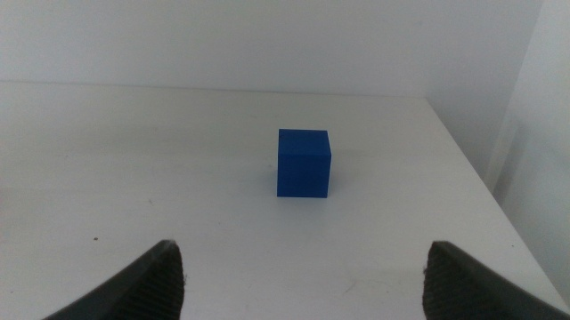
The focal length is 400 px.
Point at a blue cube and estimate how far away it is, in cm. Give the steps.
Location: (304, 155)
Endpoints: (303, 197), (305, 130)
Size in pixels = √((305 - 303)² + (197 - 130)²) = 67 px
True size ≈ 6.8 cm
Depth = focal length · true size / size in pixels = 400 · 6.8 / 67 = 40.6 cm
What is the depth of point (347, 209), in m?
0.389
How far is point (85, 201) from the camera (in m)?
0.388
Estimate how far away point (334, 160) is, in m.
0.467
